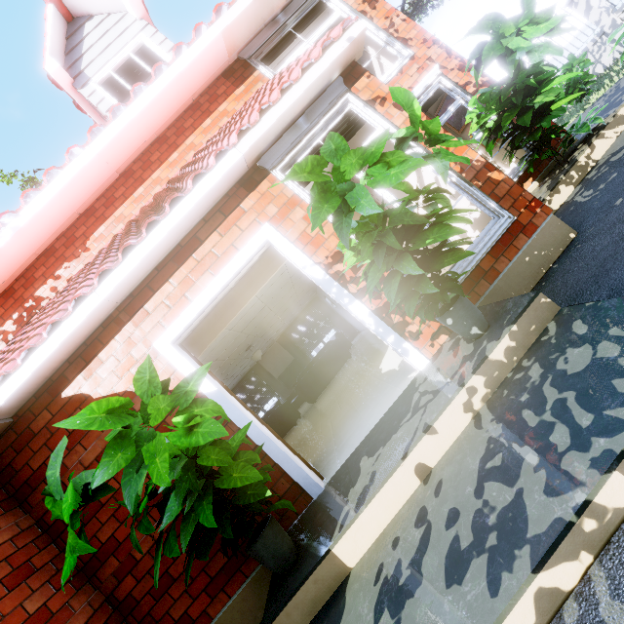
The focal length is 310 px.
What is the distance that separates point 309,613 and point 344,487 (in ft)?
2.69

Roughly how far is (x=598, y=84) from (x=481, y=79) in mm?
8418

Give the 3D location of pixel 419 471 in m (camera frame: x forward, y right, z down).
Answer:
(2.13, 0.74, 1.09)

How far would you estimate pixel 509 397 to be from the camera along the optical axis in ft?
6.54

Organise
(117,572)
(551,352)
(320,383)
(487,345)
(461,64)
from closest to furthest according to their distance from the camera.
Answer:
(551,352), (487,345), (117,572), (461,64), (320,383)

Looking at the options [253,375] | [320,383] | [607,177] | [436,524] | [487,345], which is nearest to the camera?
[436,524]

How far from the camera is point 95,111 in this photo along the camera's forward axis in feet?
21.9

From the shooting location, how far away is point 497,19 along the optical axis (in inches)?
164

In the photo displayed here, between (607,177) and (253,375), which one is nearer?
(607,177)

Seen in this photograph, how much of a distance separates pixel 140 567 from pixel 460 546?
122 inches

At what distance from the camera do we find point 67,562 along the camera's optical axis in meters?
1.85

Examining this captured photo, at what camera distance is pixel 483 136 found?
522 cm

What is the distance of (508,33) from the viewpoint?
4035 mm

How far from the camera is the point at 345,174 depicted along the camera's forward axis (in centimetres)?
207

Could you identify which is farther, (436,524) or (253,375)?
(253,375)

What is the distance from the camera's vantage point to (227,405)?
10.3 ft

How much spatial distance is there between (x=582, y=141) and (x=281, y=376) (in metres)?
12.5

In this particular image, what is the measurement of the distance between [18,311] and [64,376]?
3509mm

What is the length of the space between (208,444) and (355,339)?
12274 millimetres

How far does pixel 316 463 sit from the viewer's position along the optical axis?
394 cm

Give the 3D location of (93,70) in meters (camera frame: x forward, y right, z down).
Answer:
(6.04, -4.24, -4.67)

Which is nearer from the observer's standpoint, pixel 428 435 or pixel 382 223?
pixel 428 435

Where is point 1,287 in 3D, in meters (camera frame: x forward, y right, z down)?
(5.46, -5.44, -0.44)
